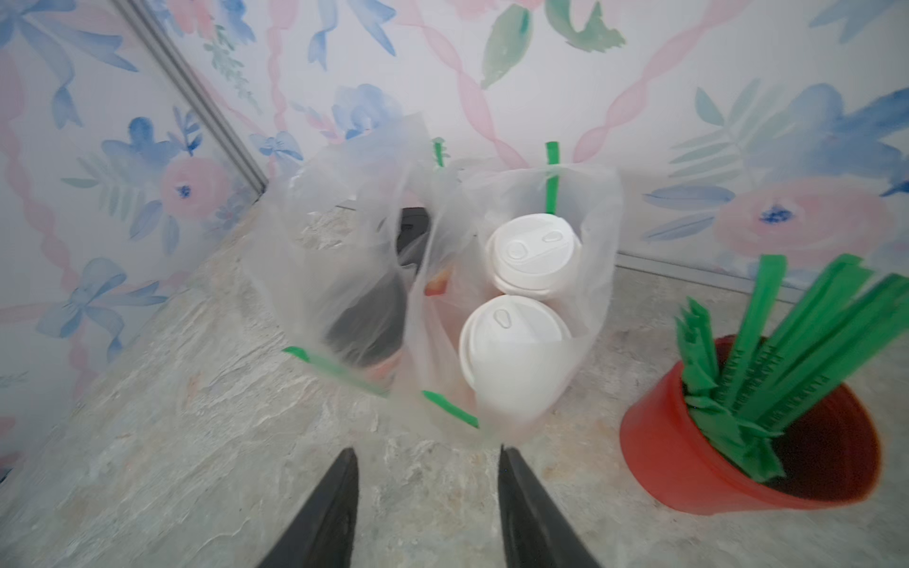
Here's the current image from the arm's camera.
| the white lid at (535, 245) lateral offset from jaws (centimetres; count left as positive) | -9 |
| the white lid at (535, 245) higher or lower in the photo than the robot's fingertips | higher |
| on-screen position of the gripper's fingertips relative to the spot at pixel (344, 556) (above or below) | above |
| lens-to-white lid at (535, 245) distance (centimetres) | 29 |
